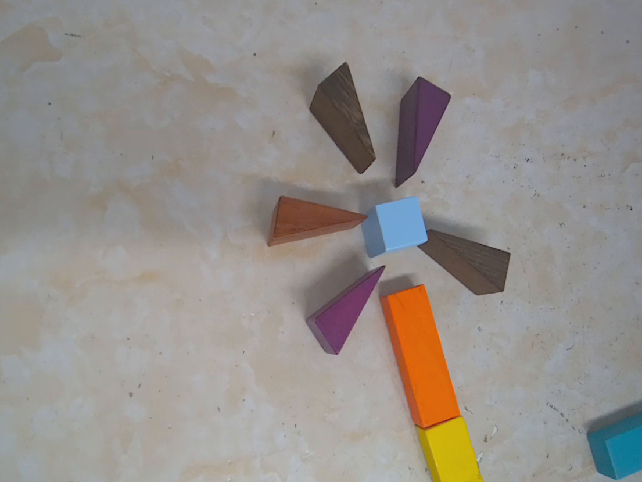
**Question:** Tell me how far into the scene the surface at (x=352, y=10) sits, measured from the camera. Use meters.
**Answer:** 0.320 m.

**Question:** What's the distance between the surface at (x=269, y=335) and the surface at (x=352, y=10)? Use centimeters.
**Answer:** 23.2 cm.

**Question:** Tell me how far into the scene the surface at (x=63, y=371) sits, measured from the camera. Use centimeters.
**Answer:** 22.1 cm.

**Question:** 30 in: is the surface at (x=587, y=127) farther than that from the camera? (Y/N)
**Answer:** N.

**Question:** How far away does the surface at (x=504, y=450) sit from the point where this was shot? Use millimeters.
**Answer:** 293 mm.

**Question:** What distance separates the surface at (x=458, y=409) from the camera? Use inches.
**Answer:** 10.8 in.

